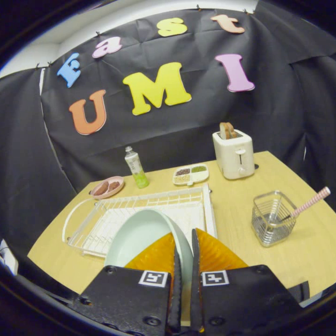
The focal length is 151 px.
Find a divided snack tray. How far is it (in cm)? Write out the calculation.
Pixel: (190, 174)
Edges: (172, 178), (208, 171)
Apparent span = √((208 − 172)² + (178 − 171)²) = 37 px
Real span ≈ 16.9 cm
Distance = focal length × real span ÷ apparent span = 151 × 16.9 ÷ 37 = 69.0 cm
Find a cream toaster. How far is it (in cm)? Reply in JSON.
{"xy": [232, 153], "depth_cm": 52.2}
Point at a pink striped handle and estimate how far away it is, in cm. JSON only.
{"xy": [310, 202], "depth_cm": 19.6}
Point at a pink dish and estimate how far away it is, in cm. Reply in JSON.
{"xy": [107, 187], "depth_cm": 74.0}
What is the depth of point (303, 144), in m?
0.790
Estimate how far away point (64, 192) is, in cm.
85.9
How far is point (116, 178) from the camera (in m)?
0.801
